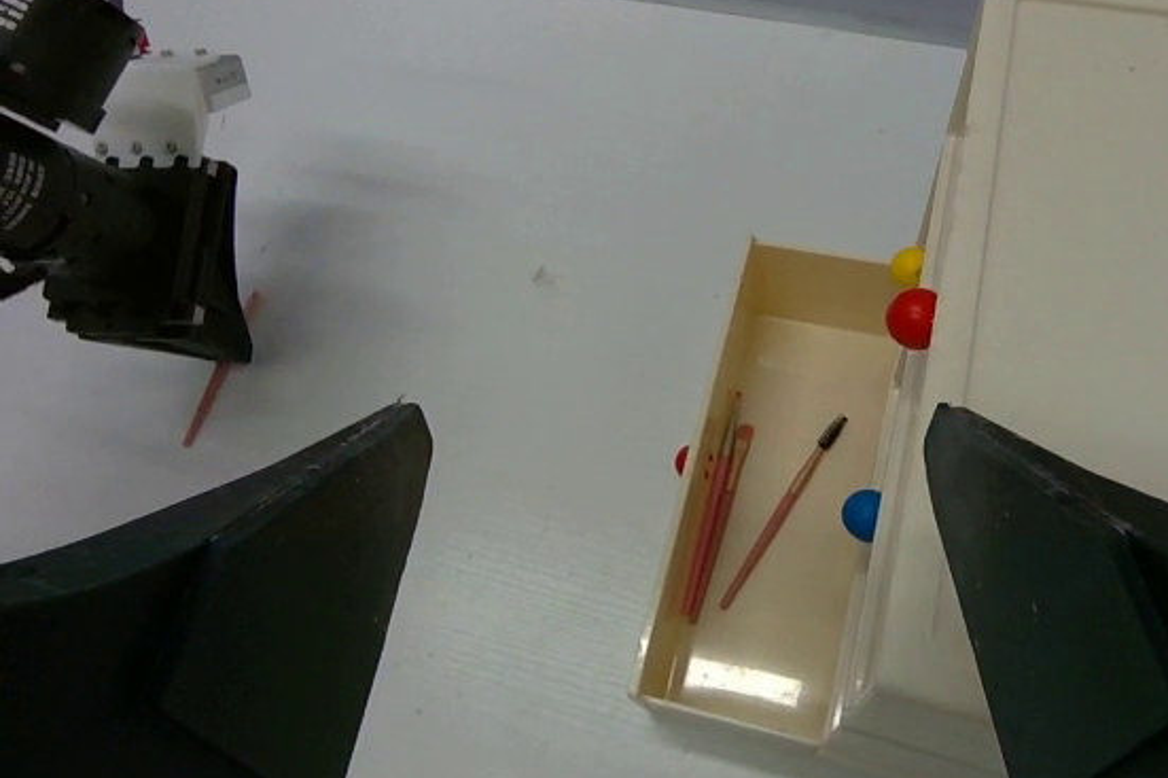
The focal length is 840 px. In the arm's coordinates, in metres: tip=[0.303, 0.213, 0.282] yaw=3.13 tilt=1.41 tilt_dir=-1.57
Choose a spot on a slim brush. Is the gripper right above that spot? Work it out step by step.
Slim brush: pixel (785, 511)
Where the gripper would land: (726, 671)
Error right in the image ≈ 0.032 m
Error up in the image ≈ 0.075 m
Image right, in the arm's axes = (cos(yaw), sin(yaw)) = (cos(3.13), sin(3.13)) = (-1.000, 0.012)
Image up, in the arm's axes = (-sin(yaw), cos(yaw)) = (-0.012, -1.000)
Move = error right × image right + error up × image up = 0.032 × (-1.000, 0.012) + 0.075 × (-0.012, -1.000) = (-0.033, -0.075) m
Target = tip + move = (0.303, 0.213) + (-0.033, -0.075) = (0.270, 0.138) m
Length of the move = √((-0.033)² + (-0.075)²) = 0.082 m
Lined up (within 0.02 m)? 0.082 ≥ 0.02, so no
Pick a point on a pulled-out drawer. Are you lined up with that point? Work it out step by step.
Pulled-out drawer: pixel (817, 617)
Where the gripper would land: (726, 671)
Error right in the image ≈ 0.044 m
Error up in the image ≈ 0.024 m
Image right, in the arm's axes = (cos(yaw), sin(yaw)) = (cos(3.13), sin(3.13)) = (-1.000, 0.012)
Image up, in the arm's axes = (-sin(yaw), cos(yaw)) = (-0.012, -1.000)
Move = error right × image right + error up × image up = 0.044 × (-1.000, 0.012) + 0.024 × (-0.012, -1.000) = (-0.044, -0.023) m
Target = tip + move = (0.303, 0.213) + (-0.044, -0.023) = (0.259, 0.190) m
Length of the move = √((-0.044)² + (-0.023)²) = 0.050 m
Lined up (within 0.02 m)? 0.050 ≥ 0.02, so no
